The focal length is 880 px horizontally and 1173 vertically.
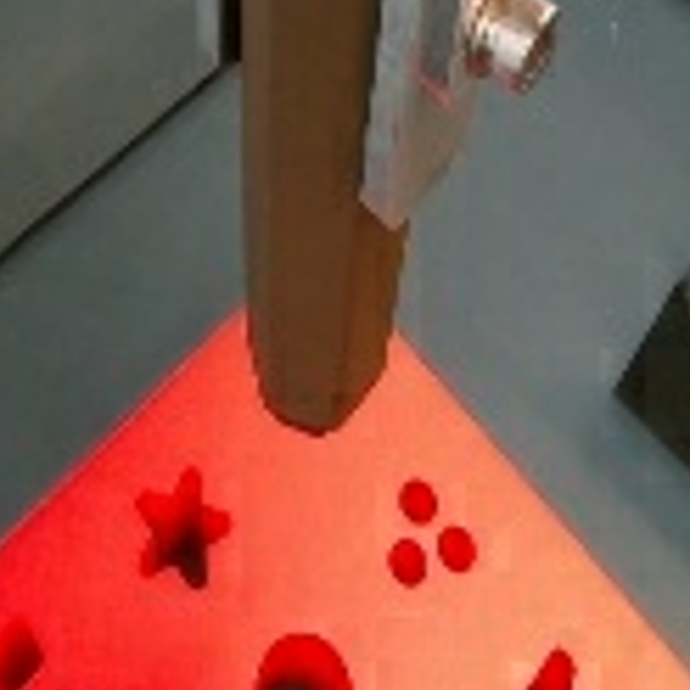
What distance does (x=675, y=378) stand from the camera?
0.42m

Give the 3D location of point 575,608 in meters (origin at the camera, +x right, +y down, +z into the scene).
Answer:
(0.087, 0.075, 0.350)

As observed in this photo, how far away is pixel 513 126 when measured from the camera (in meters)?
0.52

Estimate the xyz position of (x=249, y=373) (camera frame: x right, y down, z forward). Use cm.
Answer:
(-4.1, 0.9, 37.1)

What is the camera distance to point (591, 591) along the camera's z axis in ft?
1.16

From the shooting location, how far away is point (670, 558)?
16.55 inches

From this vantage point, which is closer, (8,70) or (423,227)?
(8,70)

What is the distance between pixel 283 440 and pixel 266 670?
0.07 m

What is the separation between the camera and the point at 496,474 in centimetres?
36.8

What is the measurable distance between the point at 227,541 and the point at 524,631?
11.5 cm

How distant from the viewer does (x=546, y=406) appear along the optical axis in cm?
44.4

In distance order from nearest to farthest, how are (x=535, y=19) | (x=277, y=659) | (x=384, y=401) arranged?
1. (x=535, y=19)
2. (x=277, y=659)
3. (x=384, y=401)

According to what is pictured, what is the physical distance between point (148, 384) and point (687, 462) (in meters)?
0.26

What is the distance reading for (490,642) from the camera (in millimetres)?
340

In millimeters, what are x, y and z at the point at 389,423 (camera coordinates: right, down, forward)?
(18, 24, 370)

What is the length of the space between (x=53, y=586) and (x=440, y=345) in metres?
0.21

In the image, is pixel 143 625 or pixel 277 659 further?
pixel 277 659

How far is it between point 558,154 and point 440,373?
0.457ft

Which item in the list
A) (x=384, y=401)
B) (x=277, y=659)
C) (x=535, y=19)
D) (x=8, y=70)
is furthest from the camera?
(x=8, y=70)

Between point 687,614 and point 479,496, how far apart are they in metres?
0.12

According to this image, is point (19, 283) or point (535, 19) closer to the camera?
point (535, 19)

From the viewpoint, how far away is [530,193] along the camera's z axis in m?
0.50

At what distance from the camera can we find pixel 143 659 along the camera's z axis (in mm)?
318
